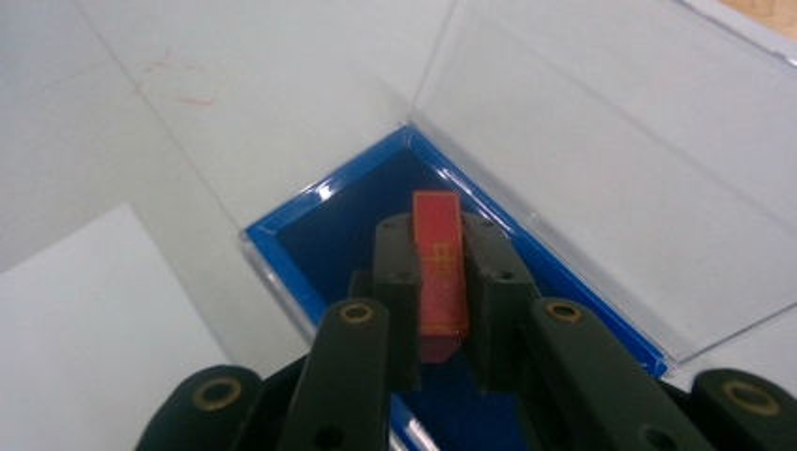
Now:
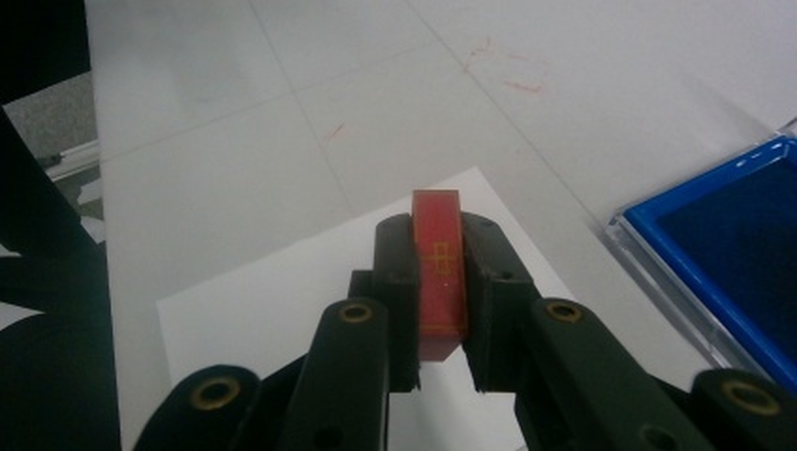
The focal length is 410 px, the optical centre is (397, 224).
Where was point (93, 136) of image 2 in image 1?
out of view
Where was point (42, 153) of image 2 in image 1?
out of view
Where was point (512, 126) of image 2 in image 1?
[176, 148]
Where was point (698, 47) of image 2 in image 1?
[377, 37]
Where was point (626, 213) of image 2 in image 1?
[250, 229]
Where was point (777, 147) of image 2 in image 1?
[401, 136]
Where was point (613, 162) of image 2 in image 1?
[274, 171]
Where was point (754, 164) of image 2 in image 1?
[378, 158]
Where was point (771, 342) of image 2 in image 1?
hidden
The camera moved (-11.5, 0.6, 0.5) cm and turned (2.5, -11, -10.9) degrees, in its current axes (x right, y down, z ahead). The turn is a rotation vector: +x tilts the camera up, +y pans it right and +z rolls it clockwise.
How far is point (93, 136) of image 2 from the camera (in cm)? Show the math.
Same point in image 1: out of view, so can't triangulate
Depth by eye ≈ 118.6 cm
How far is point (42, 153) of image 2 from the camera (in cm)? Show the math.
Same point in image 1: out of view, so can't triangulate
Depth by eye ≈ 116.8 cm
